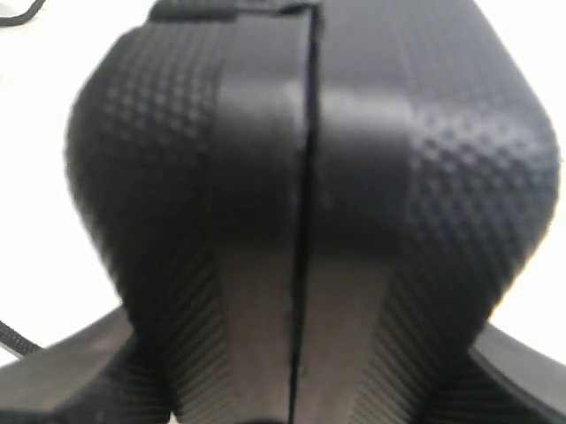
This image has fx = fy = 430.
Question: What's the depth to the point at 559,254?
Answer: About 418 mm

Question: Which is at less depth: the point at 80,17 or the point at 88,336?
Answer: The point at 88,336

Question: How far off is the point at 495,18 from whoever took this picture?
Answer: About 520 mm

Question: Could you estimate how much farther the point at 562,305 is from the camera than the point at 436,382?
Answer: About 300 mm

